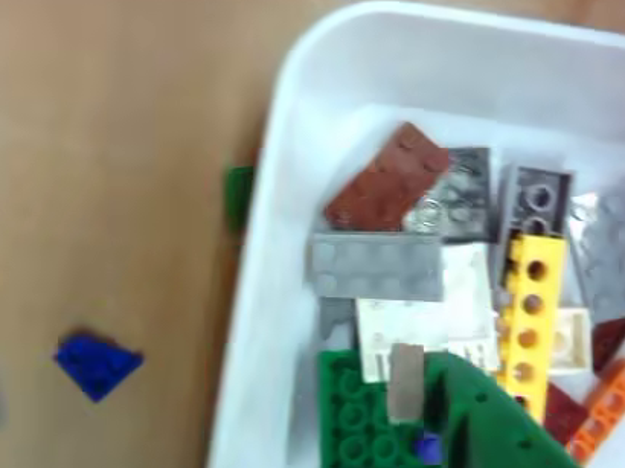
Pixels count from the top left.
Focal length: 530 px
Q1. Check whether the distance from the camera to the small blue Lego near (99, 366) exceeds 120mm. (Y/N)
A1. Y

Q2. Can you tell how far the green plate near (355, 424) is from the camera, in millimeters? Number only.
A2. 170

Q3. Range to the yellow beam near (529, 320), in millimeters? Number only.
A3. 173

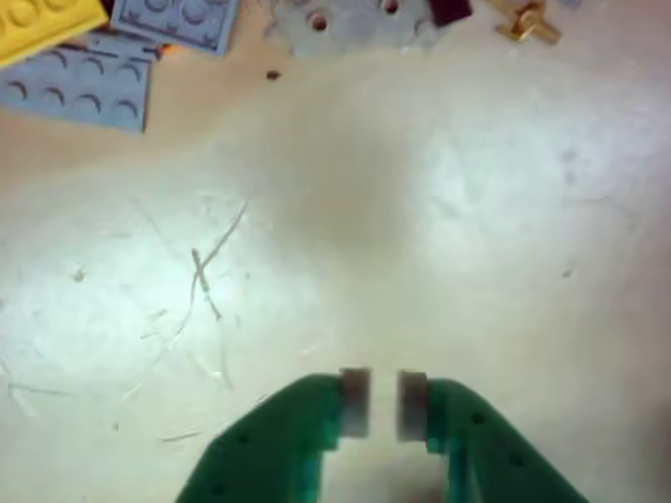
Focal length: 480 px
Q4. Check whether the distance from the camera to the spot at pixel (575, 95) exceeds 200mm. (Y/N)
A4. N

Q5. Can you tell how far the spot at pixel (606, 232) is from the camera, in millimeters? Number only.
A5. 144

Q6. Range to the spot at pixel (535, 342), in millimeters? Number only.
A6. 151

